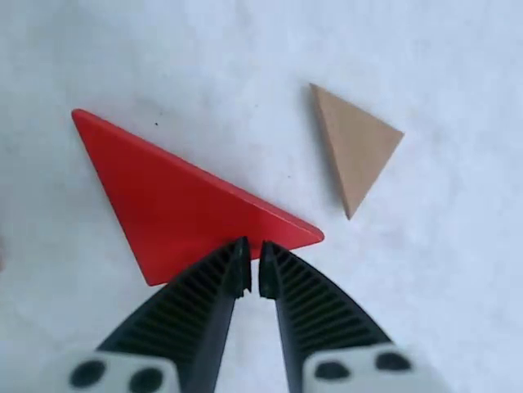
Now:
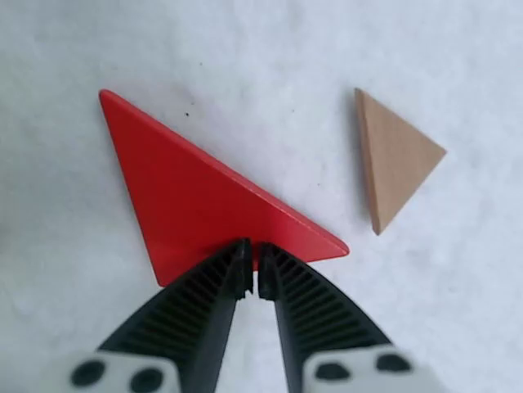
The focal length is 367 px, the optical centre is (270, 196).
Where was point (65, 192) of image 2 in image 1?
[53, 207]
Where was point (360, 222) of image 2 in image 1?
[331, 208]
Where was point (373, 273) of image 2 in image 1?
[350, 257]
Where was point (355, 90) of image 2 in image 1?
[310, 85]
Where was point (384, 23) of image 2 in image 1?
[331, 18]
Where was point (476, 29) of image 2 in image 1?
[419, 14]
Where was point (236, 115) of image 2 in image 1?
[202, 120]
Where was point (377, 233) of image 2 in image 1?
[349, 218]
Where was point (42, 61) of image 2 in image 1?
[17, 87]
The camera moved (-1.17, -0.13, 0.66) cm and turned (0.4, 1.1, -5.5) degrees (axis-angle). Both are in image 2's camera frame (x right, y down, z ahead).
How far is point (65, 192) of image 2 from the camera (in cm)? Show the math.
In image 1: (53, 207)
Lens distortion: small
Corrected for the turn = (53, 207) rotated by (-0.4, -1.1, 5.5) degrees = (43, 188)
Shift in x = 43 - 65 = -22 px
Pixels from centre = 43 - 270 = -227 px
Depth = (focal length * move right - pixels from centre * move ahead) / shift = (367 * (-1.17) - (-227) * 0.66) / (-22) = (-429.39 - (-149.82)) / (-22) = -279.57 / (-22) = 12.7 cm
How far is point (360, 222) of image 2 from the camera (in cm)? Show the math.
In image 1: (331, 208)
Lens distortion: small
Corrected for the turn = (331, 208) rotated by (-0.4, -1.1, 5.5) degrees = (322, 216)
Shift in x = 322 - 360 = -38 px
Pixels from centre = 322 - 270 = 52 px
Depth = (focal length * move right - pixels from centre * move ahead) / shift = (367 * (-1.17) - 52 * 0.66) / (-38) = (-429.39 - 34.32) / (-38) = -463.71 / (-38) = 12.2 cm
